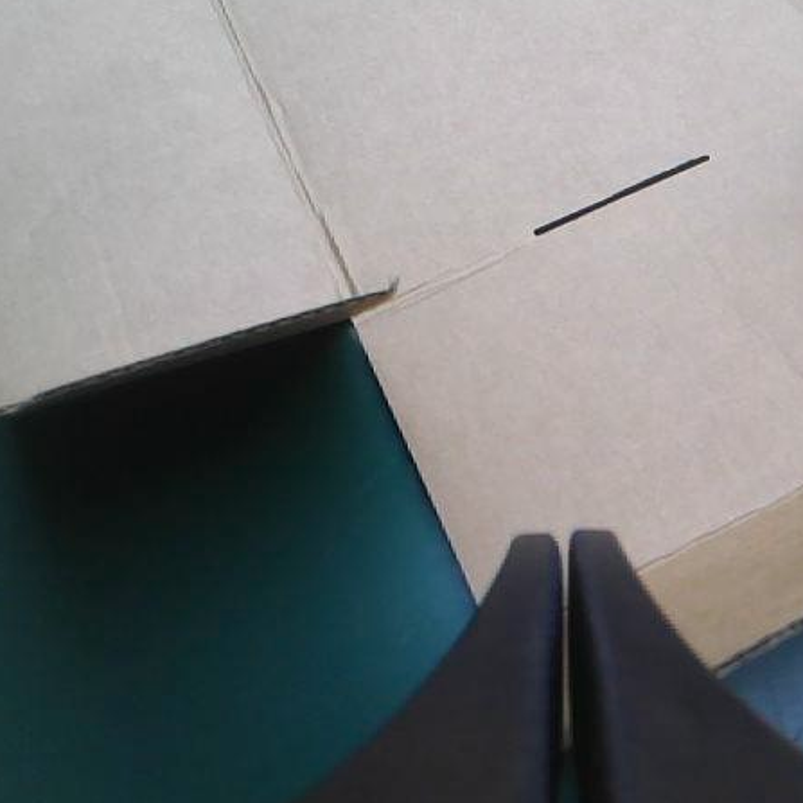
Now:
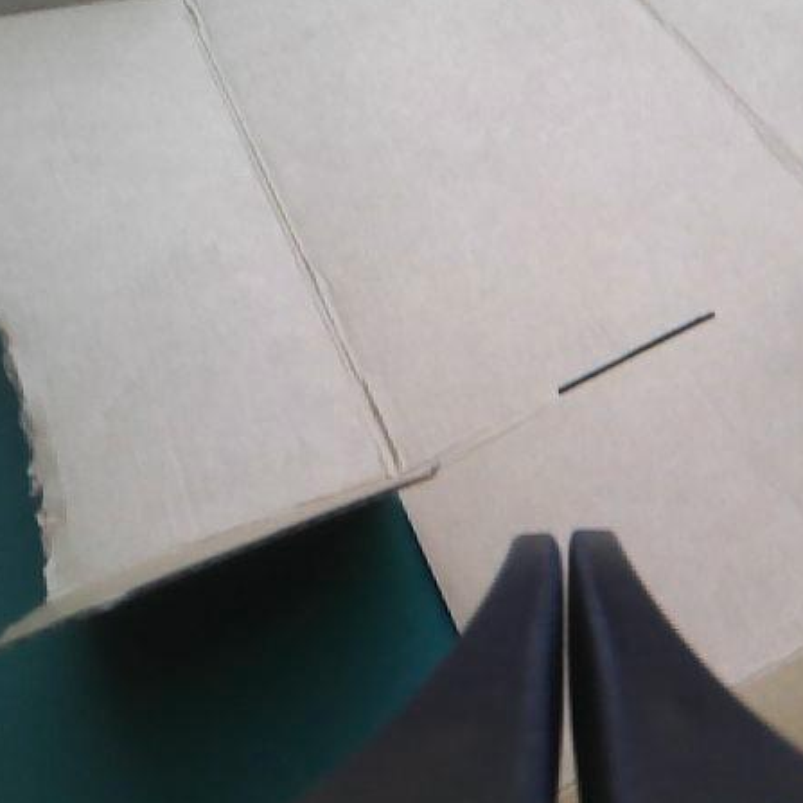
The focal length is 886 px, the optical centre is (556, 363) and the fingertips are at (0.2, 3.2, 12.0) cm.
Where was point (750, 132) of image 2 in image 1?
out of view
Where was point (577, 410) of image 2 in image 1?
[555, 252]
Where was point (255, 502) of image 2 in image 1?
[198, 330]
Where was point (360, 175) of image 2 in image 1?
out of view
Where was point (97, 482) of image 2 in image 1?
[22, 304]
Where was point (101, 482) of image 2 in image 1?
[26, 305]
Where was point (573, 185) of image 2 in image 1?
[559, 14]
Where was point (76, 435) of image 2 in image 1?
out of view
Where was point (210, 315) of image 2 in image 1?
[151, 135]
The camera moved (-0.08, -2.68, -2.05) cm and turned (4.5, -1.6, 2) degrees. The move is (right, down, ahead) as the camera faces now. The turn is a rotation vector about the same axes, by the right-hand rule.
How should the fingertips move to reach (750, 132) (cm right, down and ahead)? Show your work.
In image 1: out of view, so can't triangulate
Estimated depth ~ 32.7 cm
Right of the camera = (x - centre x) * depth / focal length = (750 - 556) * 32.7 / 886 = 7.2 cm
Down from the camera = (y - centre y) * depth / focal length = (132 - 363) * 32.7 / 886 = -8.5 cm
From the fingertips = (right, down, depth) - fingertips = (7.2, -8.5, 32.7) - (0.2, 3.2, 12.0) = (7.0, -11.7, 20.7) cm
Would closing now pinch that exact spot? no
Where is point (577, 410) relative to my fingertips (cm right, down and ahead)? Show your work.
In image 1: (555, 252)
Lens distortion: small
Without the rotation = (555, 252) rotated by (-4.5, 1.6, -2) degrees = (577, 322)
Disparity in y = 322 - 410 = -88 px
Pixels from centre = 322 - 363 = -41 px
Depth = (focal length * move down - pixels from centre * move ahead) / disparity = (886 * (-2.68) - (-41) * (-2.05)) / (-88) = (-2374.48 - 84.05) / (-88) = -2458.53 / (-88) = 27.9 cm
Right of the camera = (x - centre x) * depth / focal length = (577 - 556) * 27.9 / 886 = 0.7 cm
Down from the camera = (y - centre y) * depth / focal length = (410 - 363) * 27.9 / 886 = 1.5 cm
From the fingertips = (right, down, depth) - fingertips = (0.7, 1.5, 27.9) - (0.2, 3.2, 12.0) = (0.5, -1.7, 15.9) cm
Would closing now pinch that exact spot? no
